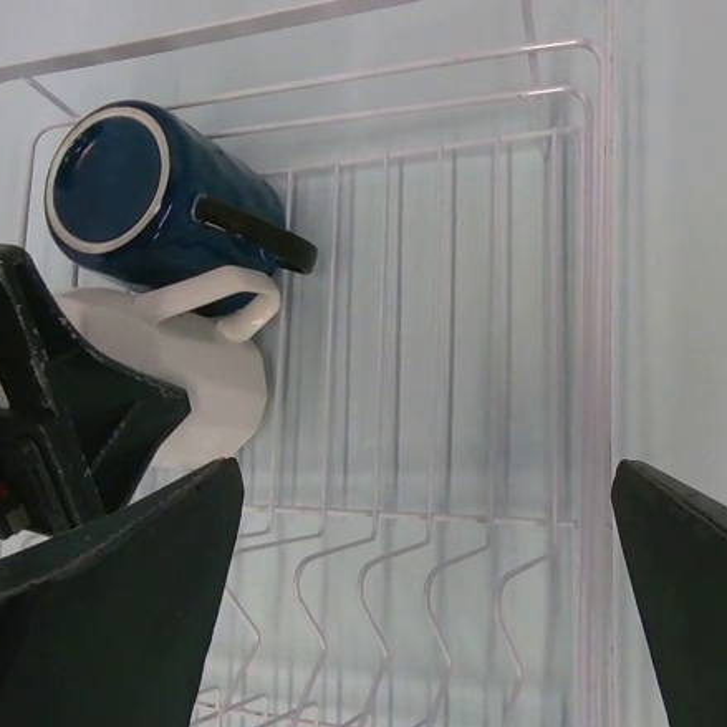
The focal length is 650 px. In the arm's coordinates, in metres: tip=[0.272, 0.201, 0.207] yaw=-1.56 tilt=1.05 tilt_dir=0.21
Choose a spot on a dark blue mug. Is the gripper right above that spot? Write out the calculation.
Dark blue mug: pixel (149, 206)
Where the gripper would land: (549, 479)
Offset right in the image ≈ -0.154 m
Offset up in the image ≈ 0.119 m
Image right, in the arm's axes = (cos(yaw), sin(yaw)) = (cos(-1.56), sin(-1.56)) = (0.011, -1.000)
Image up, in the arm's axes = (-sin(yaw), cos(yaw)) = (1.000, 0.011)
Move = offset right · image right + offset up · image up = -0.154 · (0.011, -1.000) + 0.119 · (1.000, 0.011) = (0.117, 0.155) m
Target = tip + move = (0.272, 0.201) + (0.117, 0.155) = (0.389, 0.356) m
Length of the move = √(0.117² + 0.155²) = 0.194 m
Lined up (within 0.02 m)? 0.194 ≥ 0.02, so no
